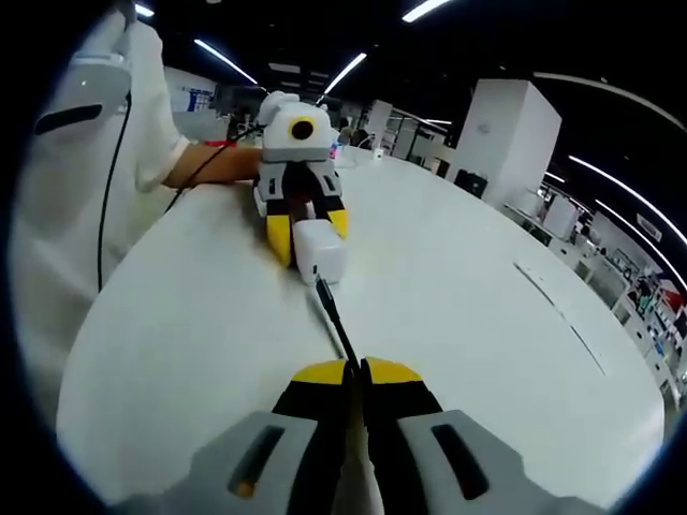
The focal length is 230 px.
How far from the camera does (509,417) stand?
4.11 inches

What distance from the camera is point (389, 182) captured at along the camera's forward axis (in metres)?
0.630

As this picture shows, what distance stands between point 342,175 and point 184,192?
39.6 cm

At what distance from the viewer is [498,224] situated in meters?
0.657

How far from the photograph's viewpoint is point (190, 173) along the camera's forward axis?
0.280 m

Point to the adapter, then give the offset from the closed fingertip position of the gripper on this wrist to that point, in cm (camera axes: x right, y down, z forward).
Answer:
(319,252), offset (-3.7, -6.2, 3.8)

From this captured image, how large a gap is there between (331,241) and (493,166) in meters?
3.035

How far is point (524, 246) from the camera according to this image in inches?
21.27

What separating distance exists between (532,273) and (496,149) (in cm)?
280.7

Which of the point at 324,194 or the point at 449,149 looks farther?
the point at 449,149

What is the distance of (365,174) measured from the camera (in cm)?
65.6

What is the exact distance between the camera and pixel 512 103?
187.8 cm

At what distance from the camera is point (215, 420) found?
0.072 meters

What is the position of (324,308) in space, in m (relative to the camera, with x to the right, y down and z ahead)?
(-0.020, 0.031, 0.147)

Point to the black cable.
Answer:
(335, 317)

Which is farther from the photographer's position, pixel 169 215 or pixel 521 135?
pixel 521 135

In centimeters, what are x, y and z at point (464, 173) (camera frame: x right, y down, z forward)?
(142.4, -115.2, 257.8)

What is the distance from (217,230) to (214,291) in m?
0.094

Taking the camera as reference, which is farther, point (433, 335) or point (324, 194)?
point (324, 194)
